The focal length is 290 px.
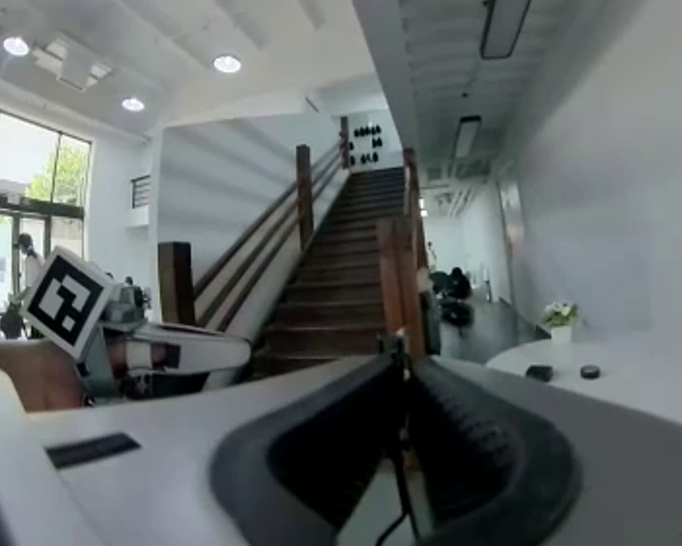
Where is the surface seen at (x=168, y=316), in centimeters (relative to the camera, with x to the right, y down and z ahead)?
(-104.9, 29.0, 176.3)

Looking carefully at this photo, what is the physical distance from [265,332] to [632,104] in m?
2.955

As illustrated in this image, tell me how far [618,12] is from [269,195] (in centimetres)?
319.0

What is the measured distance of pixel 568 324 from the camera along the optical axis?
0.769 metres

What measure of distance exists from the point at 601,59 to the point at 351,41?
486.4cm

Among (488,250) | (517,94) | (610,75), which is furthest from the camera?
(488,250)

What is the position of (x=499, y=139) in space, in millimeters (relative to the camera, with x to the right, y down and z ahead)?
(2133, -1786, 3293)

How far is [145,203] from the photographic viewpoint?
617.1cm

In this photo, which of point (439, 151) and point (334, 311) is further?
point (439, 151)

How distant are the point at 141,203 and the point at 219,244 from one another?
546.9 centimetres

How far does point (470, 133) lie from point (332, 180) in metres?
2.576

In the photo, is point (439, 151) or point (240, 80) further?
point (240, 80)

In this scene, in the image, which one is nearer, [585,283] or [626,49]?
[626,49]

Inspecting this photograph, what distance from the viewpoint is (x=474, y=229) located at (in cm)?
513.4

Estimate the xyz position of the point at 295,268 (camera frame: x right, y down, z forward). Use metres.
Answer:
(-0.499, -0.047, 3.264)

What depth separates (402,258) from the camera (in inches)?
52.18

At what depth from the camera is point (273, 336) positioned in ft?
8.319

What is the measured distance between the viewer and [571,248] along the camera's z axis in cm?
183.6

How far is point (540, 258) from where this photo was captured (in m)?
2.571

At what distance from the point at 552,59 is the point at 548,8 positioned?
1.474 feet

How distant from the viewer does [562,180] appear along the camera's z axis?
1798 mm

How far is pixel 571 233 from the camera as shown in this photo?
178.9 centimetres

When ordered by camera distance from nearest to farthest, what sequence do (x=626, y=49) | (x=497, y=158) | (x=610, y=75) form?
(x=626, y=49) < (x=610, y=75) < (x=497, y=158)
